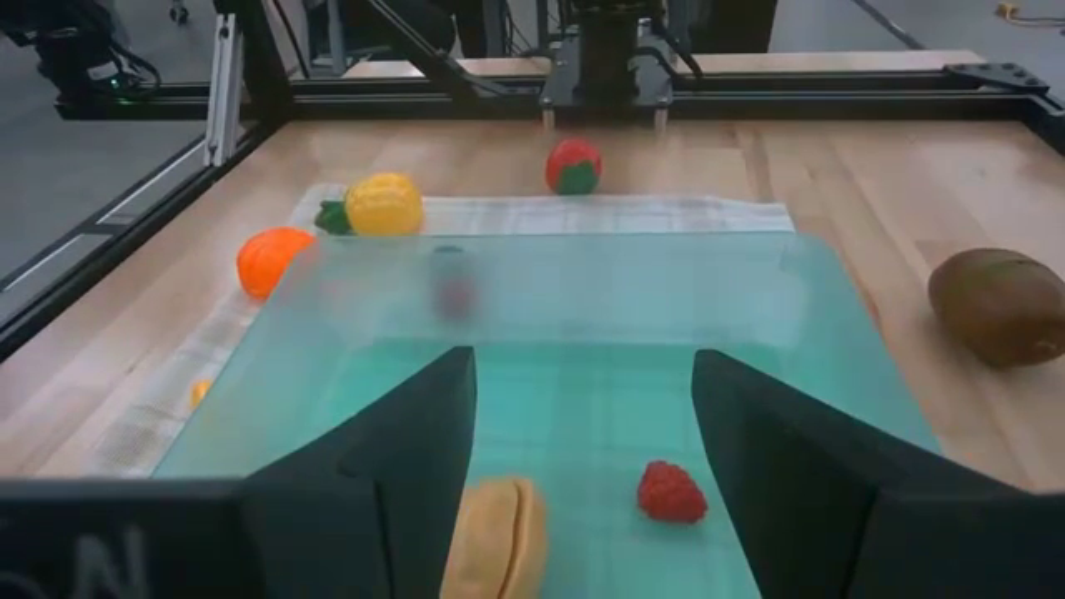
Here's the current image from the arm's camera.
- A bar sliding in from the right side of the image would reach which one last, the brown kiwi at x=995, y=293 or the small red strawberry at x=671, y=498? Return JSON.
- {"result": "the small red strawberry"}
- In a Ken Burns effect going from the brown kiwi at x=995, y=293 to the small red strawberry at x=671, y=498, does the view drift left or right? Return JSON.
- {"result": "left"}
